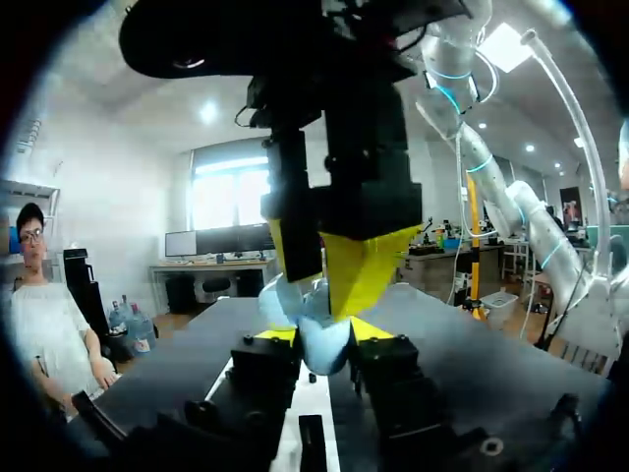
Relative to the camera, point <186, 248> sits at a depth of 2.29m.
Between point <204, 229> and point <456, 209>, the distance is 3.67m.
The camera's distance to point <241, 226> comes out to 2.41m.
Looking through the camera, point <222, 121> is about 2.15m away.
From the viewpoint of this photo, point <456, 209> is 2.77m away.
Relative to point <307, 332>, point <204, 229> is further back by 2.27m.
The z-distance from the camera to point <179, 219> is 2.57m.
